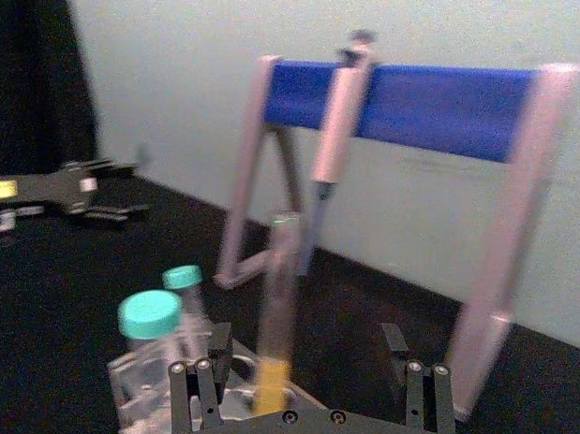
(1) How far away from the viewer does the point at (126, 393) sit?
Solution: 9.7 inches
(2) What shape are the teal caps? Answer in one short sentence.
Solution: The teal caps are round, like short cylinders.
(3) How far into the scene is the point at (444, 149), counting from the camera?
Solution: 11.8 inches
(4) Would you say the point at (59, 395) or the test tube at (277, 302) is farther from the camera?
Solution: The point at (59, 395)
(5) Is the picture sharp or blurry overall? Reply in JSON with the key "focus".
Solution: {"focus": "blurry"}
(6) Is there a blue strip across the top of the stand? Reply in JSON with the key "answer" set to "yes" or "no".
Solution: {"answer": "yes"}
